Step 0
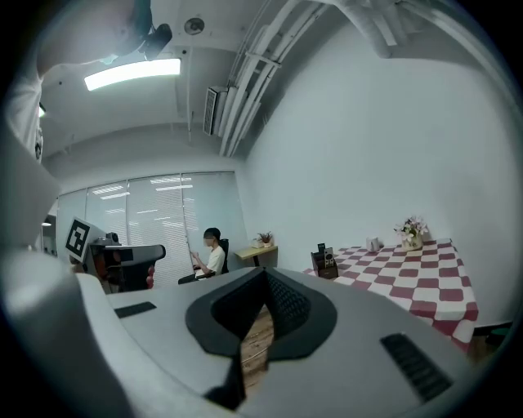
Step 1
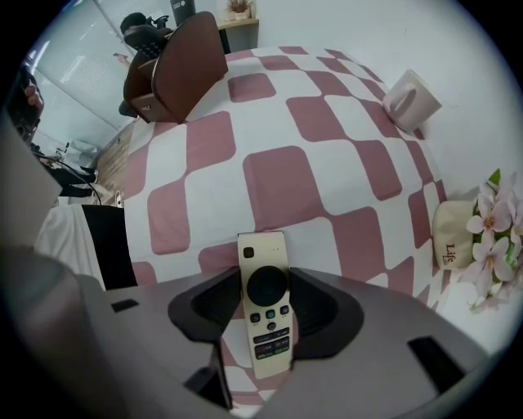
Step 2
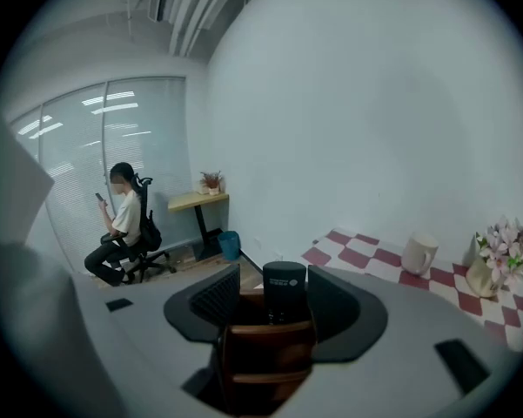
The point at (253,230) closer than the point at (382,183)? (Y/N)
N.

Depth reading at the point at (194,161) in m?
1.62

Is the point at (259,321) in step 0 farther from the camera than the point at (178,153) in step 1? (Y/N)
Y.

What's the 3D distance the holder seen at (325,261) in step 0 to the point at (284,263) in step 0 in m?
1.42

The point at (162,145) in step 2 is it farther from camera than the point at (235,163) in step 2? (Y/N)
Y.

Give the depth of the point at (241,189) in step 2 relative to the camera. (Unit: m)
1.09

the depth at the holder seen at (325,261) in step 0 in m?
0.55

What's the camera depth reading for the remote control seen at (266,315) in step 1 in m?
0.09

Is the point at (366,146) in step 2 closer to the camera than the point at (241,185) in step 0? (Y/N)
Y.

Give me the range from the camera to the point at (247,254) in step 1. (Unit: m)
0.11

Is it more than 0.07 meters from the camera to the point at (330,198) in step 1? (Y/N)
Y.

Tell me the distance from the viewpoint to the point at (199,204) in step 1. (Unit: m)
0.13

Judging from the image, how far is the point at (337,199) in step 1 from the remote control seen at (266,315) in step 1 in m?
0.14

